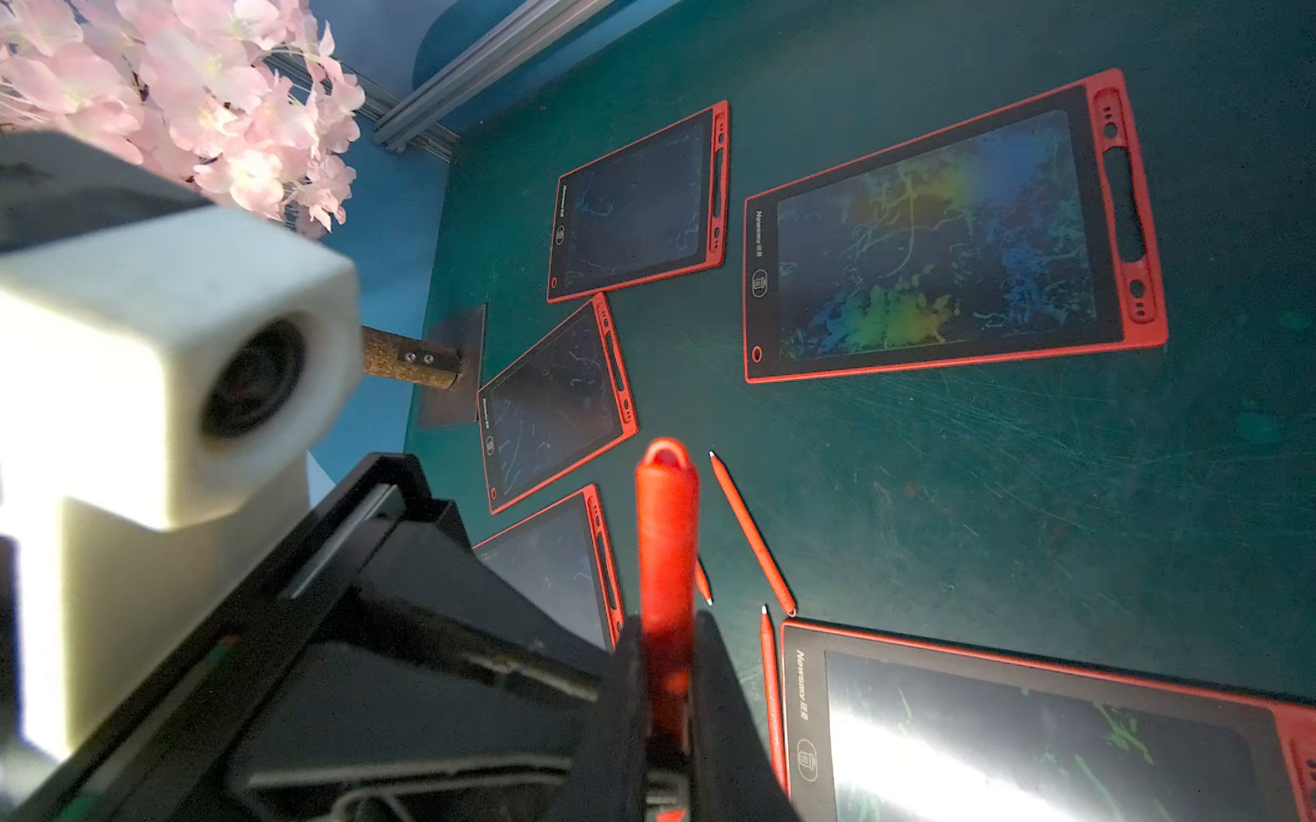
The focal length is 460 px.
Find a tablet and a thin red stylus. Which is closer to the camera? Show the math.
Tablet: at (970, 246), depth ≈ 27.9 cm
Thin red stylus: at (765, 623), depth ≈ 31.4 cm
Depths: 27.9 < 31.4
Closer: tablet
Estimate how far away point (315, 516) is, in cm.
11.1
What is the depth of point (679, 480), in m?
0.072
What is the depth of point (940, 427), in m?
0.273
